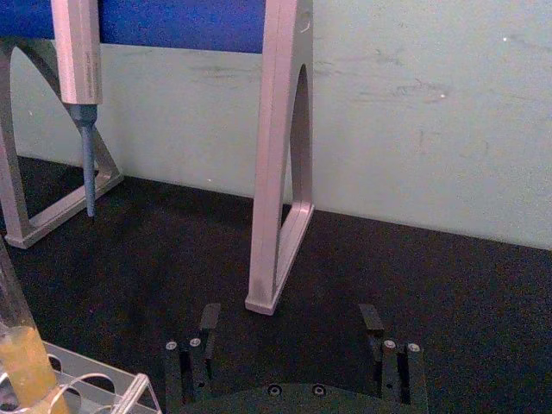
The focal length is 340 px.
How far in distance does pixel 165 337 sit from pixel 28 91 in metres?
0.429

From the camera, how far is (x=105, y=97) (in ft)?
1.465

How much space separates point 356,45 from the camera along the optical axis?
1.072ft

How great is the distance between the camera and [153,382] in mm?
249

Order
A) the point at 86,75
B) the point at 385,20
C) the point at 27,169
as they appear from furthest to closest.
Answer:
the point at 27,169, the point at 385,20, the point at 86,75

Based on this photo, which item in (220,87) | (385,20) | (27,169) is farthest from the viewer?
(27,169)

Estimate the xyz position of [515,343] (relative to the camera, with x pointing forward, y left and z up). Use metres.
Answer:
(0.276, -0.198, -0.112)

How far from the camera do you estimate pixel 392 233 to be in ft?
1.288

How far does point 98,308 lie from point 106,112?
279mm

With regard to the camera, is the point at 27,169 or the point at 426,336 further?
the point at 27,169

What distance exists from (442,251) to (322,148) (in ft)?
0.571

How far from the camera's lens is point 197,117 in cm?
42.5

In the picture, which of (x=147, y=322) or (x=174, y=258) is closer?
(x=147, y=322)

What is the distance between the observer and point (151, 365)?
26.0 centimetres

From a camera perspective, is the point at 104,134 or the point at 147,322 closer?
the point at 147,322

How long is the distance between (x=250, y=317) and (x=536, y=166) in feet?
1.048

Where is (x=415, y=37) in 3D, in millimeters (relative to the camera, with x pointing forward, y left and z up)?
(311, -130, 157)

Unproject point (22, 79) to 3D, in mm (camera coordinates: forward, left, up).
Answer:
(474, 354, 180)

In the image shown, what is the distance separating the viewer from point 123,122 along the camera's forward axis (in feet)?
1.509

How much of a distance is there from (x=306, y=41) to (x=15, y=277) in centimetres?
23.4

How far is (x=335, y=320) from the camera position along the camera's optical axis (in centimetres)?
29.5

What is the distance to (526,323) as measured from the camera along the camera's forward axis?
0.293 meters

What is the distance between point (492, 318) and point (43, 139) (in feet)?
2.058
